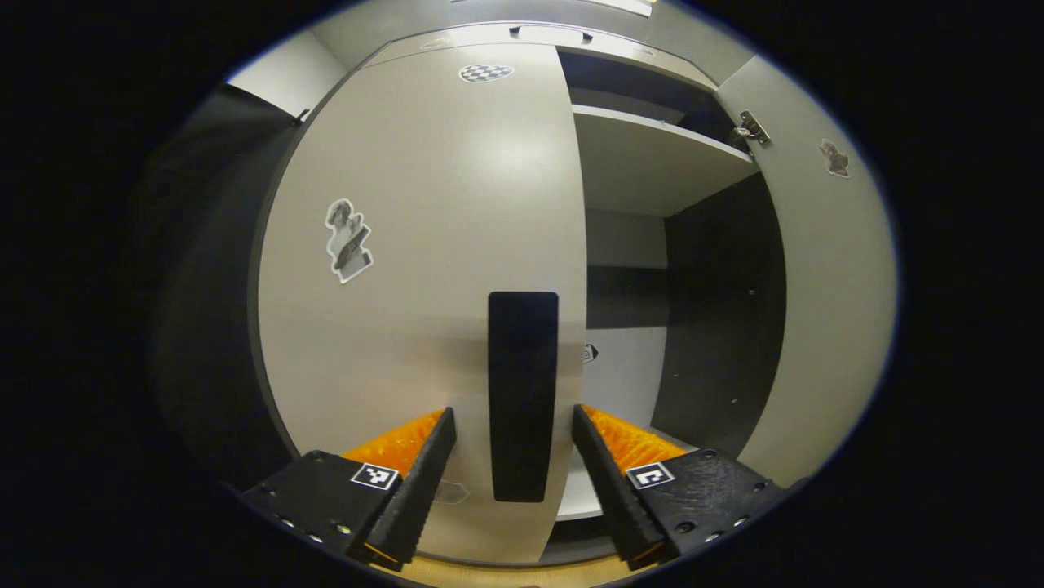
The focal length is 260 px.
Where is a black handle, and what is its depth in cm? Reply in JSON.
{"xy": [523, 395], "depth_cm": 10.5}
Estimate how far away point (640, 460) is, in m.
0.075
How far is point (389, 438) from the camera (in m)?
0.097
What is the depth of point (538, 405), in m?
0.105
